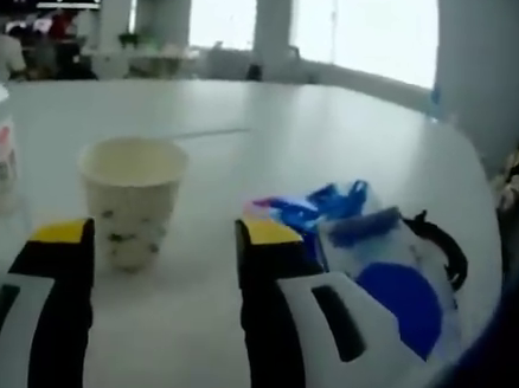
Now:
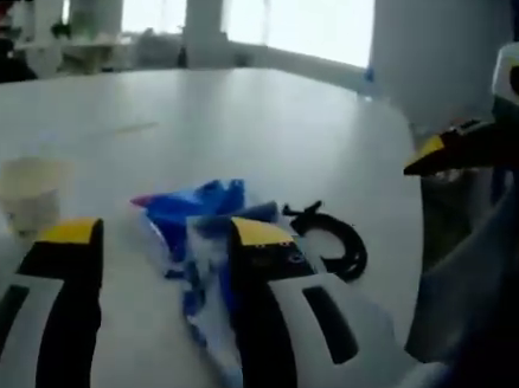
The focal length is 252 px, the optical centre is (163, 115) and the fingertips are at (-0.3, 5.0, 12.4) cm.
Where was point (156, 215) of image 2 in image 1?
[287, 218]
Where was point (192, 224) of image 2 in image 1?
[324, 230]
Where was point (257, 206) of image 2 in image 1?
[376, 213]
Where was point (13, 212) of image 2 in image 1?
[113, 206]
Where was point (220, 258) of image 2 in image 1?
[356, 266]
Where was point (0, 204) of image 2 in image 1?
[90, 194]
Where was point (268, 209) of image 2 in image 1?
[387, 216]
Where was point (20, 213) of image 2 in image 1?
[127, 207]
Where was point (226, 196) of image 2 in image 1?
[348, 203]
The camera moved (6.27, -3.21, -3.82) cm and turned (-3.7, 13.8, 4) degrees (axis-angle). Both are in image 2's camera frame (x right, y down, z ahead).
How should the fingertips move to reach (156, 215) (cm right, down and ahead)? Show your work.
Match in image 1: (287, 218)
Lens distortion: too large to triangulate
Depth by eye ≈ 23.1 cm
Right of the camera ≈ -0.7 cm
Down from the camera ≈ 9.7 cm
From the fingertips = (right, down, depth) - fingertips = (-0.7, 9.7, 23.1) - (-0.3, 5.0, 12.4) = (-0.4, 4.7, 10.7) cm
Between the fingers? no
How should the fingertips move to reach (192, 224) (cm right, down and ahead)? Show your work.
Match in image 1: (324, 230)
Lens distortion: too large to triangulate
Depth by eye ≈ 22.6 cm
Right of the camera ≈ 2.8 cm
Down from the camera ≈ 10.5 cm
From the fingertips = (right, down, depth) - fingertips = (2.8, 10.5, 22.6) - (-0.3, 5.0, 12.4) = (3.1, 5.5, 10.2) cm
Between the fingers? no
